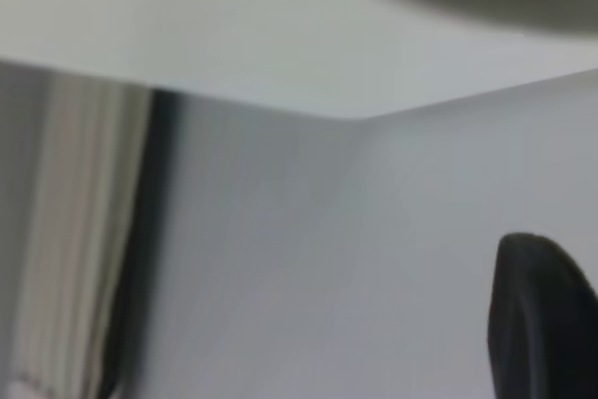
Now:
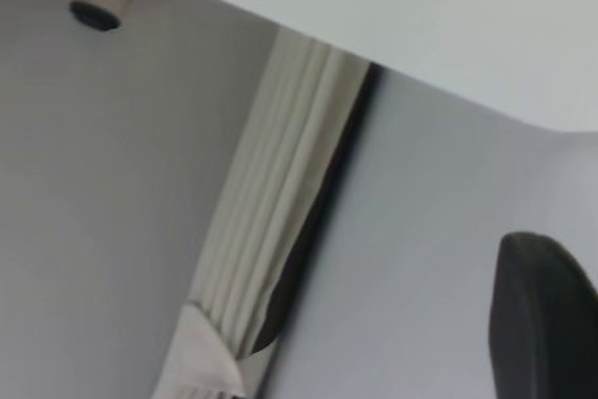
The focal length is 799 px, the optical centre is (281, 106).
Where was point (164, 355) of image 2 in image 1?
out of view
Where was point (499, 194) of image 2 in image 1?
[307, 188]
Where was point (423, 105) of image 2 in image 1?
[216, 116]
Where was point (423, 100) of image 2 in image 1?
[215, 111]
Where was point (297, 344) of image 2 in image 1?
[140, 387]
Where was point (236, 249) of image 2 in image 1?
[53, 307]
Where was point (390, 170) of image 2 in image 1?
[198, 187]
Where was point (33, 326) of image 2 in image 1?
out of view
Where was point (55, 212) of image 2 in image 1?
out of view
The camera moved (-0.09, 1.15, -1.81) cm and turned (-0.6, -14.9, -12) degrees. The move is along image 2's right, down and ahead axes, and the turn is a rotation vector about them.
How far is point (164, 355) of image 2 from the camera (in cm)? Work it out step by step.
In image 1: out of view, so can't triangulate
Depth ≈ 121.2 cm
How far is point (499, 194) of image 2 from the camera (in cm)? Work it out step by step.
In image 1: (307, 188)
Lens distortion: small
With the camera's turn undone = (307, 188) rotated by (0.6, 14.9, 12) degrees = (502, 209)
Disparity in y = 209 − 194 = 15 px
Pixels from centre = 209 − 106 = 103 px
Depth = (focal length × move down − pixels from centre × move ahead) ÷ disparity = (799 × 1.15 − 103 × (-1.81)) ÷ 15 = (918.85 − (-186.43)) ÷ 15 = 1105.28 ÷ 15 = 73.7 cm
